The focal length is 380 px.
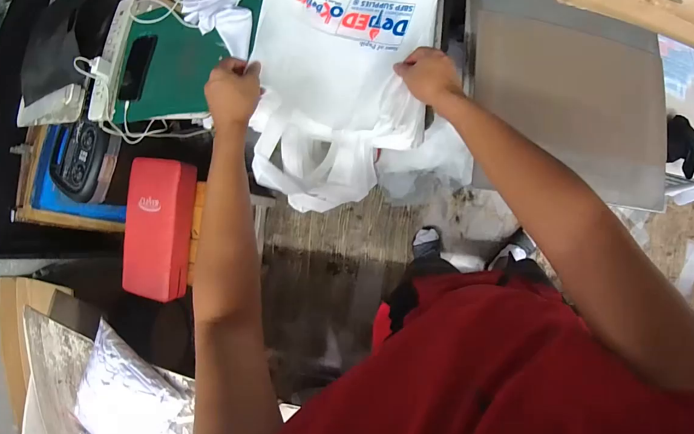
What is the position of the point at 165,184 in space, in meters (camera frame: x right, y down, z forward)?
(-0.524, -0.093, 0.983)

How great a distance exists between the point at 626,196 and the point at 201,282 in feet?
2.162

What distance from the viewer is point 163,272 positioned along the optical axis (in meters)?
0.938

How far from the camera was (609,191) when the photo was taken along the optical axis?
20.20 inches

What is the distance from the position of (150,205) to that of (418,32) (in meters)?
0.847

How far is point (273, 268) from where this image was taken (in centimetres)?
150.8

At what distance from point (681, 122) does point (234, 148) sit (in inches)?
34.96

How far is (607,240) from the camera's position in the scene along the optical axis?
0.254 meters

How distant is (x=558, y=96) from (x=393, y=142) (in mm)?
286

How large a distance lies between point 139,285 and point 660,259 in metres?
2.044

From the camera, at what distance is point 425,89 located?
451 mm

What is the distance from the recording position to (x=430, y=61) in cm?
46.2

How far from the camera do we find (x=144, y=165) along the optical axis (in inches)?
39.17

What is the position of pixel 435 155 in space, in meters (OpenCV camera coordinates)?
(0.341, -0.238, 1.411)

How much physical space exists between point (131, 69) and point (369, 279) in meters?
1.108

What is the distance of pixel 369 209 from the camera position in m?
1.446

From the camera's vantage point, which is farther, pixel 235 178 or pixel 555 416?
pixel 235 178

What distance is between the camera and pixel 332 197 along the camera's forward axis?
2.121ft

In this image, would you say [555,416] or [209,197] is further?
[209,197]

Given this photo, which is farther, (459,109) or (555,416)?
(459,109)

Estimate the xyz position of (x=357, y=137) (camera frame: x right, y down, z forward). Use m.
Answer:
(0.016, -0.132, 0.613)
